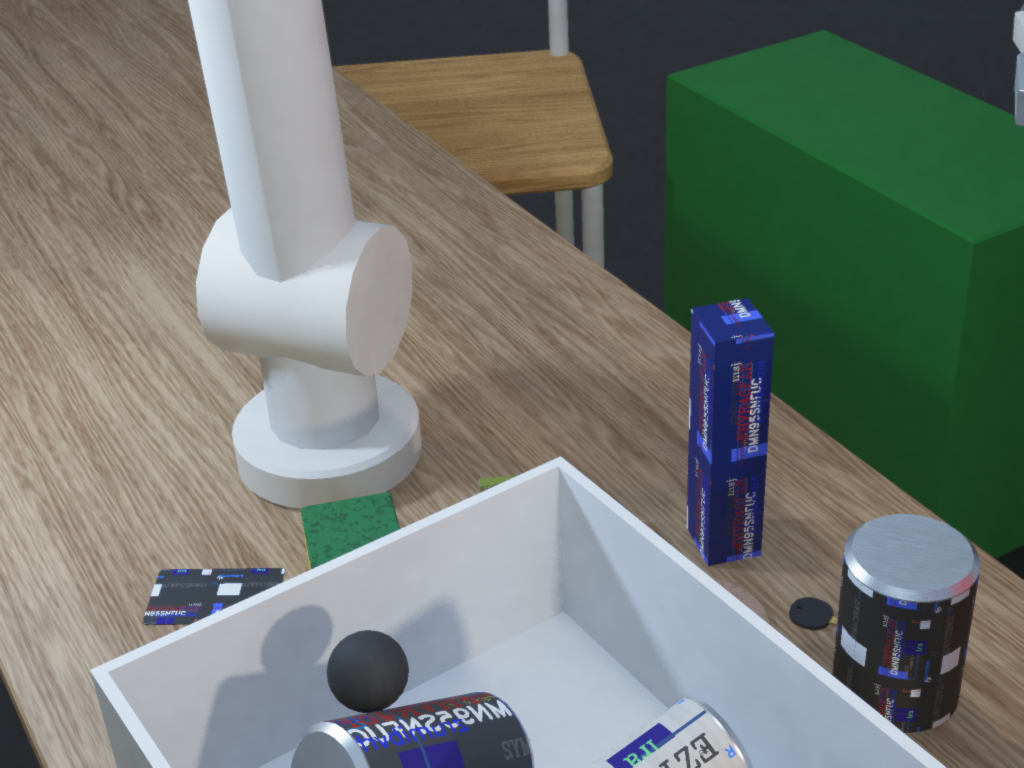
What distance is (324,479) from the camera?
1.06m

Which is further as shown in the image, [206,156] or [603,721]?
[206,156]

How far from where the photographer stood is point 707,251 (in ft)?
6.99

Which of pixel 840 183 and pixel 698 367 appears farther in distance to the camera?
pixel 840 183

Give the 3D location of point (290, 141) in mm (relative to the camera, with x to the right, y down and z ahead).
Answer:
(-137, -150, 947)

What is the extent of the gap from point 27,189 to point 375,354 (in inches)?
25.75

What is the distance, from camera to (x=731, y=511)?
99.3 cm

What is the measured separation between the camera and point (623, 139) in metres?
3.10

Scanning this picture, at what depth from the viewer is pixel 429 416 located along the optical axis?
1.18 m

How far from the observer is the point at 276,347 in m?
1.03

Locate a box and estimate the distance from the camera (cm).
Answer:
[728, 429], 95.5 cm

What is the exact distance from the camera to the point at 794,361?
2.03 metres

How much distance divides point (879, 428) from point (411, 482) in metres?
0.97

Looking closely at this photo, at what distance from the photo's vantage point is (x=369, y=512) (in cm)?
101.6

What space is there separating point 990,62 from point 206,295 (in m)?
2.70

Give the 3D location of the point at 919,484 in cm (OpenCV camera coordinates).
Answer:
(50.1, 12.3, 187.8)

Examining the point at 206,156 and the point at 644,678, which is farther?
the point at 206,156

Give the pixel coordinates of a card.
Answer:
[204, 592]

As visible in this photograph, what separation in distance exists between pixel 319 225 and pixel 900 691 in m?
0.46
